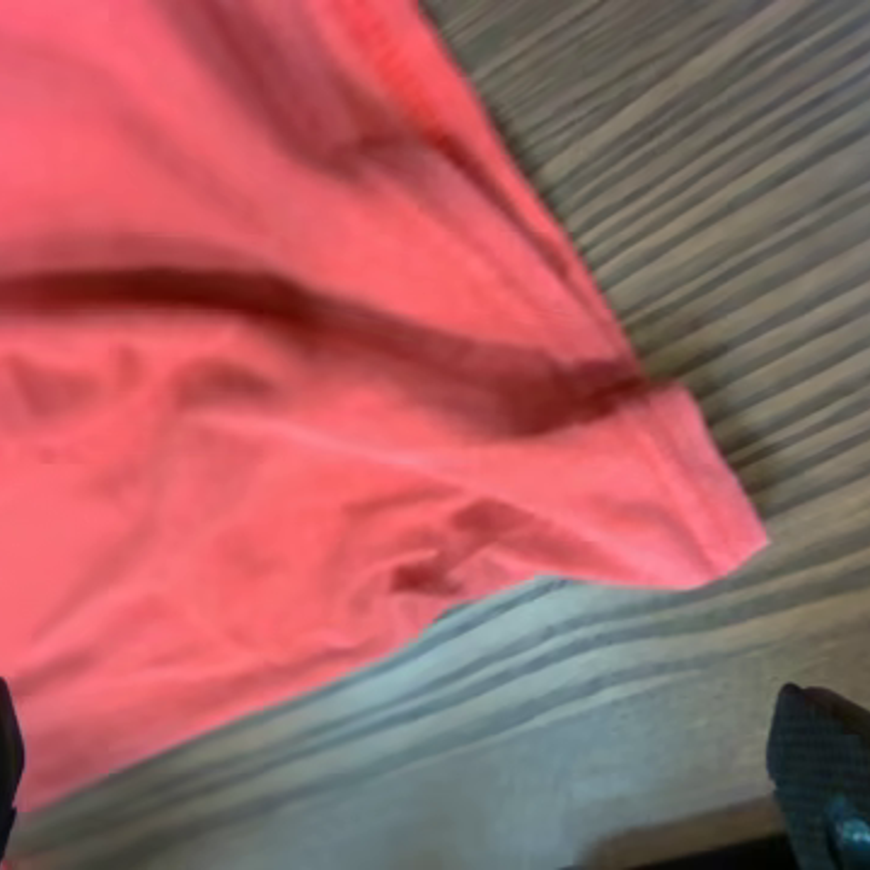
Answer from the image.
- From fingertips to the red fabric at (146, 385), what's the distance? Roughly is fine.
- 15cm
